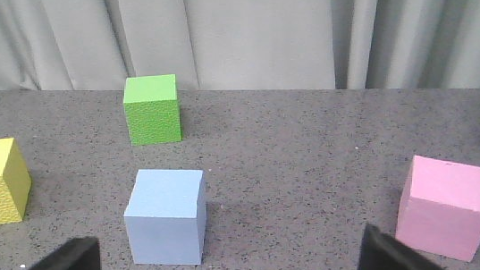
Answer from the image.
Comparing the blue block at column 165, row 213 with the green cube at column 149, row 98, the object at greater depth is the green cube.
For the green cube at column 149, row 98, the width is six centimetres.
